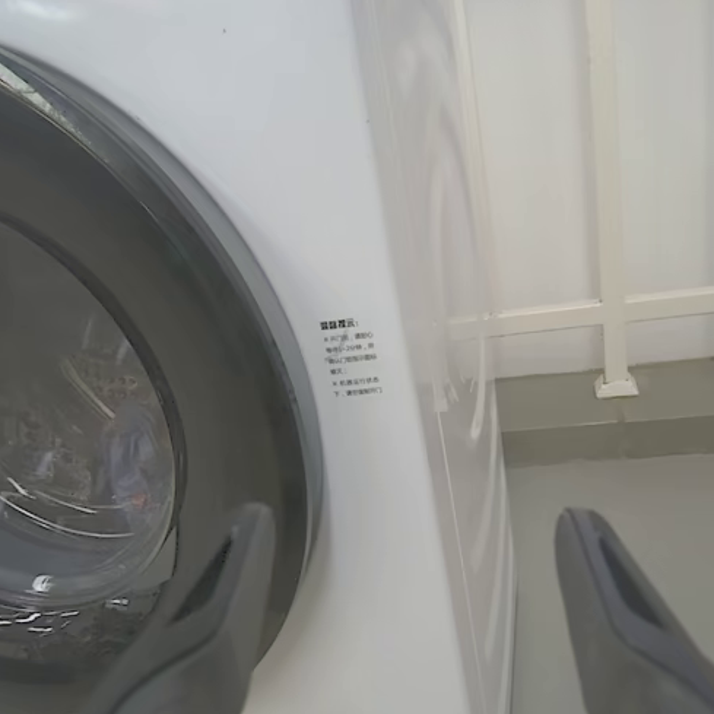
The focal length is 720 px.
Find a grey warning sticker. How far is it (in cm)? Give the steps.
Pixel: (352, 358)
Edge pixels: (346, 317), (356, 396)
Span in the image = sqrt((356 - 346)**2 + (396 - 317)**2) = 80 px
Real span ~ 4.5 cm
Distance from the camera = focal length * real span / span in the image = 720 * 4.5 / 80 = 40.5 cm
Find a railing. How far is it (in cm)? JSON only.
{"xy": [611, 311], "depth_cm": 112.3}
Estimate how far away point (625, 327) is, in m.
1.128
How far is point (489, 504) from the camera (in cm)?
65.2
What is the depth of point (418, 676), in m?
0.477
